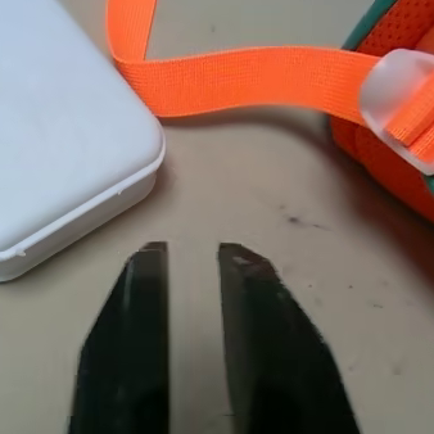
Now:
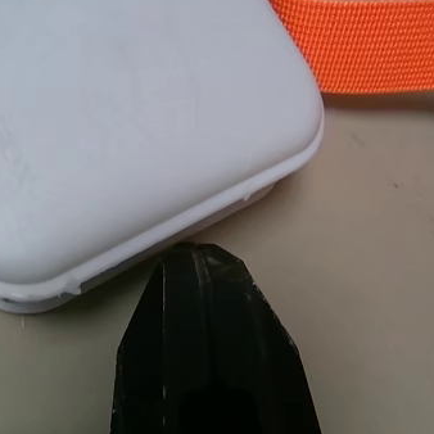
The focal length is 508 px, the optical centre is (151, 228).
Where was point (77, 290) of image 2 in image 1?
[23, 253]
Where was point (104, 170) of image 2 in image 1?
[30, 180]
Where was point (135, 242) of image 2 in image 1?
[55, 221]
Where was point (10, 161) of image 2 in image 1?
out of view
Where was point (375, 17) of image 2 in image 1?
[199, 72]
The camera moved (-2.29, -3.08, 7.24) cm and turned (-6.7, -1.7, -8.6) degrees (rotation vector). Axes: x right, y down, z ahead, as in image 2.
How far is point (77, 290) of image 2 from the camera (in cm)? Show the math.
In image 1: (23, 253)
Lens distortion: small
With the camera's turn undone = (23, 253) rotated by (6.7, 1.7, 8.6) degrees = (41, 176)
Parallax in y = 176 - 290 = -114 px
Pixels from centre = 176 - 228 = -52 px
Depth = (focal length × move down - pixels from centre × move ahead) / parallax = (508 × (-3.08) - (-52) × 7.24) / (-114) = (-1564.64 - (-376.48)) / (-114) = -1188.16 / (-114) = 10.4 cm
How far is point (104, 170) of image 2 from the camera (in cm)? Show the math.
In image 1: (30, 180)
Lens distortion: small
With the camera's turn undone = (30, 180) rotated by (6.7, 1.7, 8.6) degrees = (57, 103)
Parallax in y = 103 - 170 = -67 px
Pixels from centre = 103 - 228 = -125 px
Depth = (focal length × move down - pixels from centre × move ahead) / parallax = (508 × (-3.08) - (-125) × 7.24) / (-67) = (-1564.64 - (-905)) / (-67) = -659.64 / (-67) = 9.8 cm
